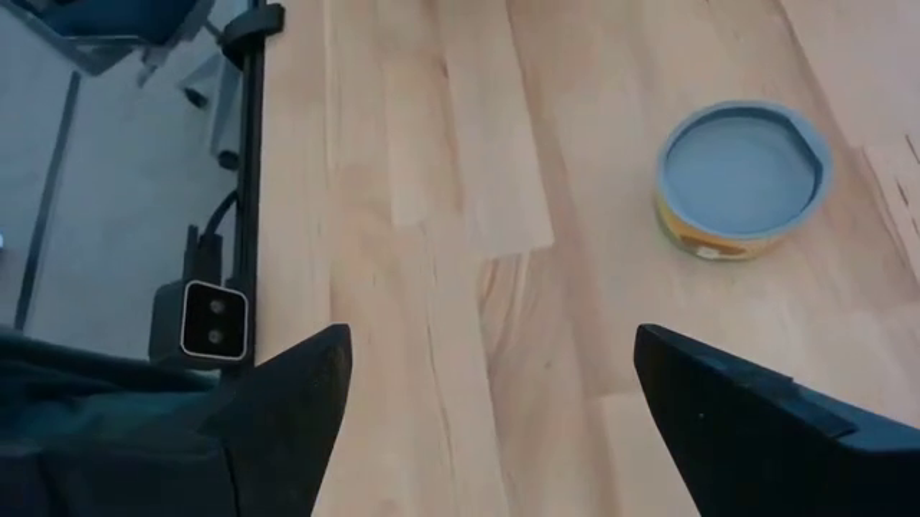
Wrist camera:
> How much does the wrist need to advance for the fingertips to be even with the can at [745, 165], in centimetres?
The can at [745, 165] is 10.5 centimetres ahead.
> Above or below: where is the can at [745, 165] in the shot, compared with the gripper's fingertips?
In the shot, the can at [745, 165] is above the gripper's fingertips.
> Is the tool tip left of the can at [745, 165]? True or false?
true
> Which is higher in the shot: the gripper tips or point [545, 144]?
Point [545, 144] is higher in the shot.
